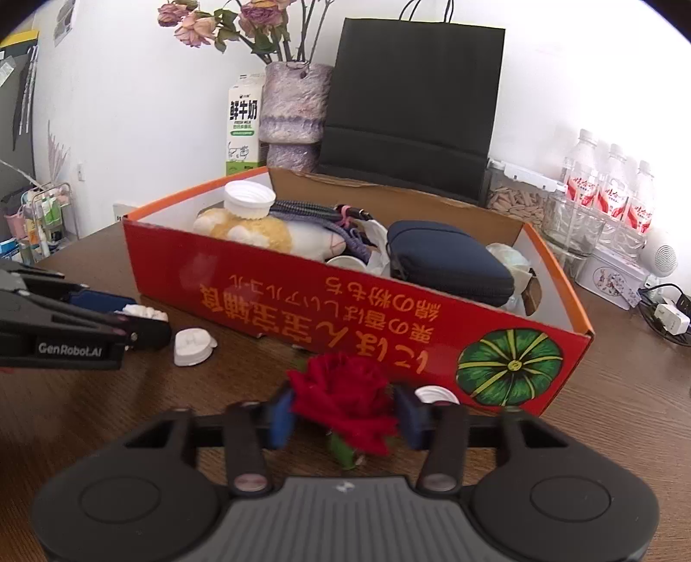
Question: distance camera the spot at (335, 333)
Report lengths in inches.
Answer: 7.2 inches.

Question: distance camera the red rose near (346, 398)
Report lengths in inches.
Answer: 5.1 inches.

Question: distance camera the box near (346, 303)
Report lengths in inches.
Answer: 6.6 inches.

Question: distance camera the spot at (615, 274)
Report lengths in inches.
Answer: 12.9 inches.

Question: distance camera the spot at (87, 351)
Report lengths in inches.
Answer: 4.2 inches.

